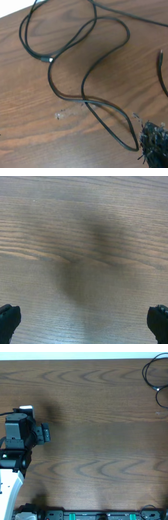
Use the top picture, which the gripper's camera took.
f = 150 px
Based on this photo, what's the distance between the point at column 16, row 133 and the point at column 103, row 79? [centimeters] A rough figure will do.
21 cm.
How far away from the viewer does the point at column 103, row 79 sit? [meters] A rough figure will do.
0.31 m.
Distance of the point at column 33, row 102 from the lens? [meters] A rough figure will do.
0.31 m.
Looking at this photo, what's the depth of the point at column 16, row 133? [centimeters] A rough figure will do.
29 cm.
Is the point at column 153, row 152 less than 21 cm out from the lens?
Yep.
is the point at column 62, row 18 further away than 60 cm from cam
Nope.
